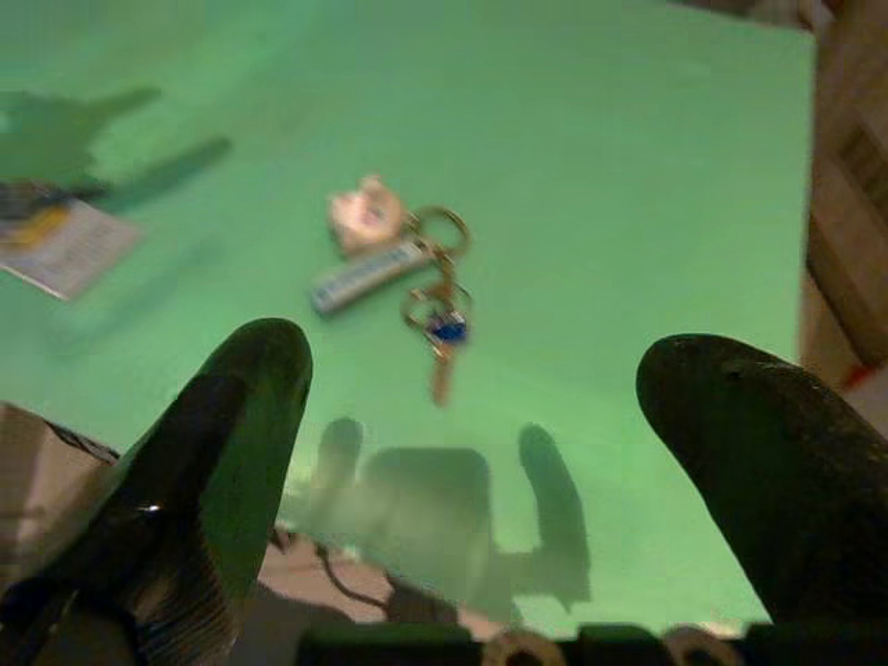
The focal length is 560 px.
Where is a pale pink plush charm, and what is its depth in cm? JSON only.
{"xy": [368, 215], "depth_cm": 25.7}
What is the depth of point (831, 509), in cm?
6.2
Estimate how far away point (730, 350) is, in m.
0.09
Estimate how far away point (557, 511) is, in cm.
21.2
